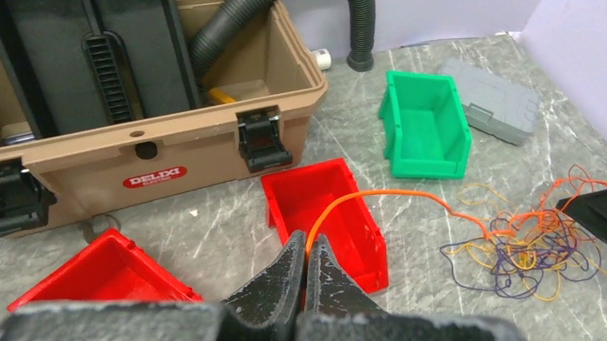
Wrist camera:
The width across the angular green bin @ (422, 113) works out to 13.0 cm.
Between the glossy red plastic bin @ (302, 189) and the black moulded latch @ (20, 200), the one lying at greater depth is the glossy red plastic bin.
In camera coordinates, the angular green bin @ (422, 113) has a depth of 70.0 cm.
